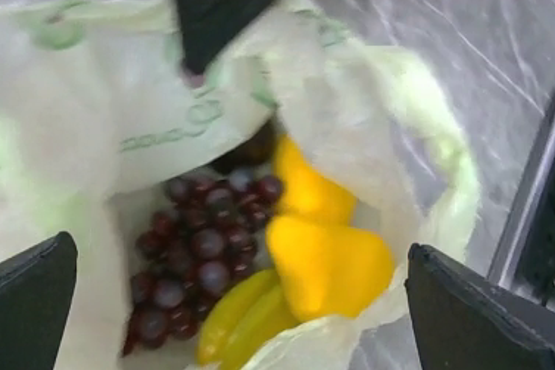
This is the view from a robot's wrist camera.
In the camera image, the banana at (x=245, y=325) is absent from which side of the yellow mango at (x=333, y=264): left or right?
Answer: right
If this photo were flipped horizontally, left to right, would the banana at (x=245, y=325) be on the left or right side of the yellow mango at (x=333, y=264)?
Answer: right
